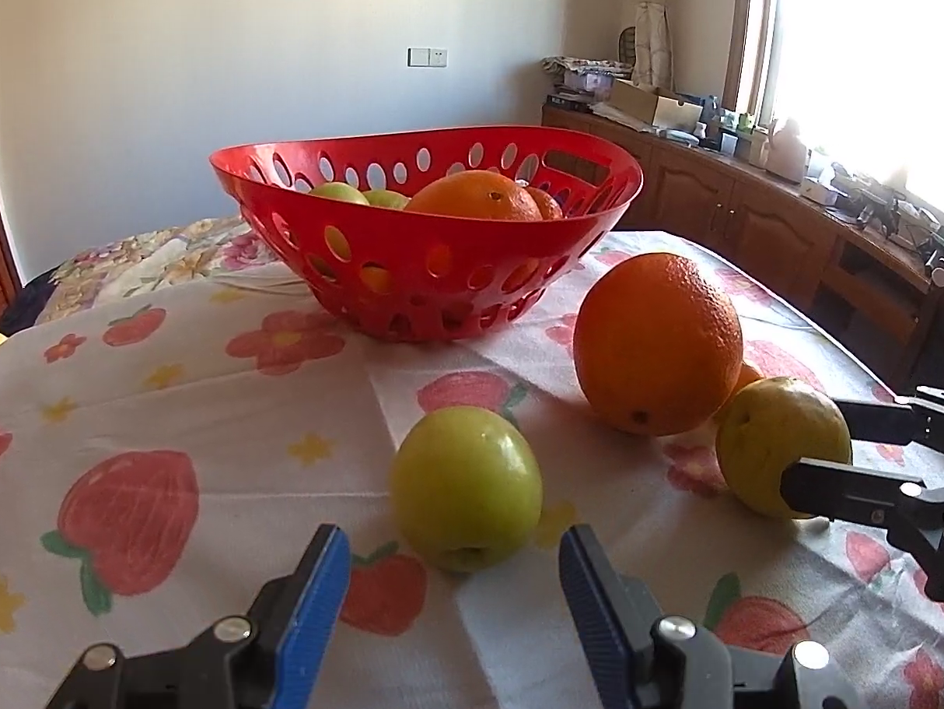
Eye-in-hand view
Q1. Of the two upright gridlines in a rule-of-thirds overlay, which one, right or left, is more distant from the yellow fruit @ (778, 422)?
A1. left

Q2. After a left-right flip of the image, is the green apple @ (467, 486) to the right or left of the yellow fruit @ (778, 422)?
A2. right

